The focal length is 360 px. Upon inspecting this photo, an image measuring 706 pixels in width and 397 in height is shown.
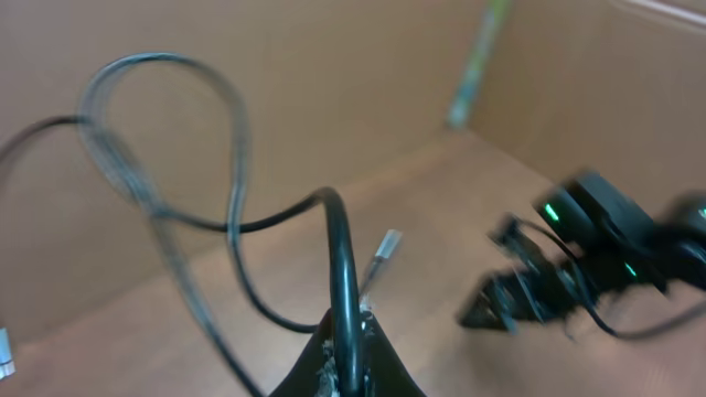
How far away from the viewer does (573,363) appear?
0.626 m

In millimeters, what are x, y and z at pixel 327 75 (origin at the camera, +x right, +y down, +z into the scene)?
(-50, -227, 659)

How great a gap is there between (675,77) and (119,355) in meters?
1.116

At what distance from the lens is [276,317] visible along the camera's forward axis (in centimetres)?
62.5

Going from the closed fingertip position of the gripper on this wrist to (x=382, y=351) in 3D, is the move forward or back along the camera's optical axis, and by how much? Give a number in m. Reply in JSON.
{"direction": "back", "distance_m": 0.027}

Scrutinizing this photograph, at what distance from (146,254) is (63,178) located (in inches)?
8.05

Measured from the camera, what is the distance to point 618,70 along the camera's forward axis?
75.7 centimetres

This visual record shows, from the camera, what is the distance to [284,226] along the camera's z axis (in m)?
0.775

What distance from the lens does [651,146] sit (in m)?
0.769

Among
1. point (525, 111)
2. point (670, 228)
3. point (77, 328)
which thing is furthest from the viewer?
point (525, 111)

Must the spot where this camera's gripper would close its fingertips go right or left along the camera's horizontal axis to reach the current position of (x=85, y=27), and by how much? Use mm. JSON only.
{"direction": "left", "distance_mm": 292}

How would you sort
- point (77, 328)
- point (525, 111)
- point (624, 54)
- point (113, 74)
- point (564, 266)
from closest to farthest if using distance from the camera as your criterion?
point (564, 266), point (113, 74), point (77, 328), point (624, 54), point (525, 111)

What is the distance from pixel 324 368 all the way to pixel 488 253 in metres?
0.782

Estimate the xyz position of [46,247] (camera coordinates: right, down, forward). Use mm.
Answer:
(-436, 69, 503)

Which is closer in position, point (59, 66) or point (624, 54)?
point (59, 66)

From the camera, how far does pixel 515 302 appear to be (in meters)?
0.405

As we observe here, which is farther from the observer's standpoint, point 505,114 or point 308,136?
point 505,114

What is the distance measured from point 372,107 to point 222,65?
0.371 meters

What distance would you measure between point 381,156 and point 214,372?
24.41 inches

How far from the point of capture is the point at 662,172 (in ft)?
2.540

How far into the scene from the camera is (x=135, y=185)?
1.757 ft

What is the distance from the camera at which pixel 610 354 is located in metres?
0.643

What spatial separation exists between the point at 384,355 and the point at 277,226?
727 millimetres

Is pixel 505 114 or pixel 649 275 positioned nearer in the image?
pixel 649 275

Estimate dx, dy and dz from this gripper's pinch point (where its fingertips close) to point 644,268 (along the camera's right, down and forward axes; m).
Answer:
(0.266, 0.030, 0.229)

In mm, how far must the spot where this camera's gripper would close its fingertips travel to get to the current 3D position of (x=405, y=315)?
598

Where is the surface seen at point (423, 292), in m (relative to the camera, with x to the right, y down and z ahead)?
(0.133, 0.182, 0.695)
